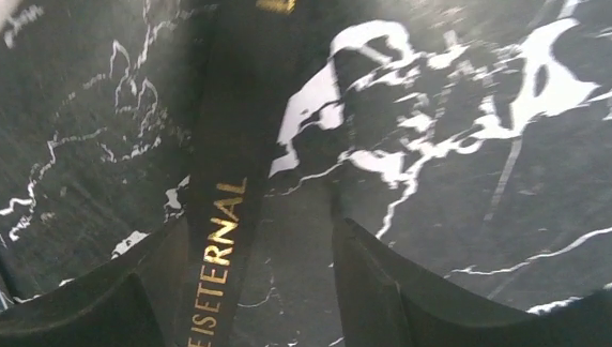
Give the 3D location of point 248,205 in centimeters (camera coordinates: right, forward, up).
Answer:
(-2.0, 15.6, -1.1)

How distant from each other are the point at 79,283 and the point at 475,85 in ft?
0.38

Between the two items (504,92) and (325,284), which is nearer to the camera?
(504,92)

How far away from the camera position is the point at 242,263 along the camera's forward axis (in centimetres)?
16.9

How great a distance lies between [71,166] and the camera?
146mm

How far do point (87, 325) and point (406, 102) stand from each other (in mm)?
105

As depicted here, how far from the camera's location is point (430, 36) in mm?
129

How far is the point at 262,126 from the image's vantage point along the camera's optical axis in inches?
5.56

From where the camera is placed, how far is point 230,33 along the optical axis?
0.414ft

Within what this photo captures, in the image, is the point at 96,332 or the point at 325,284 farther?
the point at 325,284

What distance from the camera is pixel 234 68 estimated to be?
0.13 meters

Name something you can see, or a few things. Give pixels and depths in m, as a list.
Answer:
- ribbon [223,227]: 0.161 m

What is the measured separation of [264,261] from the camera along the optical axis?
169 mm

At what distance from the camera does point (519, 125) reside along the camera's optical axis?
14.4 cm

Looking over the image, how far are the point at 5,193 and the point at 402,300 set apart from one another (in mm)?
139

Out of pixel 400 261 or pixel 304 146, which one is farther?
pixel 304 146

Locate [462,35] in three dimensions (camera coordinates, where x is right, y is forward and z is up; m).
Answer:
(0.042, 0.129, 0.037)

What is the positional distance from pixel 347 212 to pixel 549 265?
0.08 m
